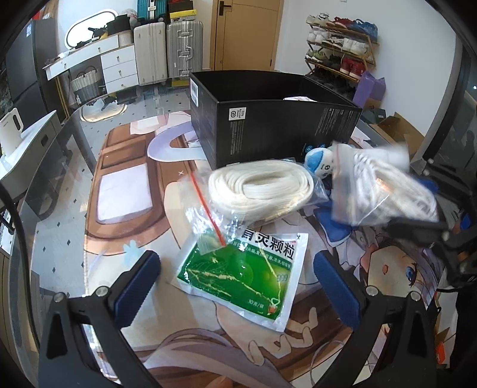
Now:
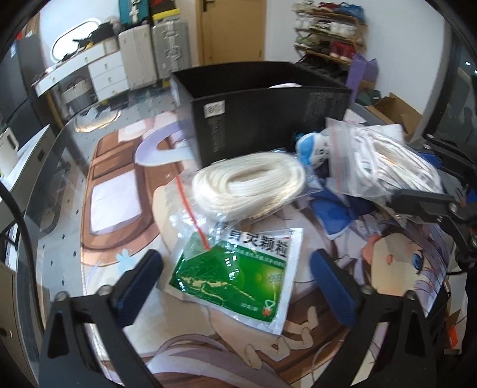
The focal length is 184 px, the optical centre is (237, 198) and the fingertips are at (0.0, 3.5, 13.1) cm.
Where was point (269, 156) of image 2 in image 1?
[282, 164]
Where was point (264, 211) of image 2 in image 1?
[276, 214]
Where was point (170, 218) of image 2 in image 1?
[185, 212]
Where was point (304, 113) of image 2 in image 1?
[316, 127]
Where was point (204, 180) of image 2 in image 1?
[221, 180]
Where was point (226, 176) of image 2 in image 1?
[241, 178]
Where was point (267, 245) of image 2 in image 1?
[276, 246]
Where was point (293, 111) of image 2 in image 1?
[306, 124]
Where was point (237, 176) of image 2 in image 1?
[251, 179]
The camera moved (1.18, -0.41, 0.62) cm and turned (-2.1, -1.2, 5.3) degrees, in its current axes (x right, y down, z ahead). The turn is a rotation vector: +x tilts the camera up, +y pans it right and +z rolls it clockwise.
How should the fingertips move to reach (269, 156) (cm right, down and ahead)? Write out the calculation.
Same point in image 1: (282, 164)
Lens distortion: small
Without the rotation = (282, 164) rotated by (2.1, 1.2, -5.3) degrees = (283, 153)
Disparity in x = 283 - 269 = 14 px
Pixels from centre = 283 - 237 = 46 px
Depth = (focal length * move right - pixels from centre * move ahead) / disparity = (184 * 1.18 - 46 * 0.62) / 14 = (217.12 - 28.52) / 14 = 188.6 / 14 = 13.5 cm
Right of the camera: about 2.4 cm
Down from the camera: about -3.2 cm
Offset = (right, down, depth) - fingertips = (2.4, -3.2, 13.5) - (0.0, 3.5, 13.1) = (2.4, -6.7, 0.4) cm
If I closed now, would that point be between the fingertips? no
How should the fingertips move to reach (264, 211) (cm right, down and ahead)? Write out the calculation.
Same point in image 1: (276, 214)
Lens distortion: small
Without the rotation = (276, 214) rotated by (2.1, 1.2, -5.3) degrees = (281, 203)
Disparity in x = 281 - 264 = 17 px
Pixels from centre = 281 - 237 = 44 px
Depth = (focal length * move right - pixels from centre * move ahead) / disparity = (184 * 1.18 - 44 * 0.62) / 17 = (217.12 - 27.28) / 17 = 189.84 / 17 = 11.2 cm
Right of the camera = (x - centre x) * depth / focal length = (264 - 237) * 11.2 / 184 = 1.6 cm
Down from the camera = (y - centre y) * depth / focal length = (211 - 198) * 11.2 / 184 = 0.8 cm
Offset = (right, down, depth) - fingertips = (1.6, 0.8, 11.2) - (0.0, 3.5, 13.1) = (1.6, -2.7, -1.9) cm
If I closed now, would that point be between the fingertips? no
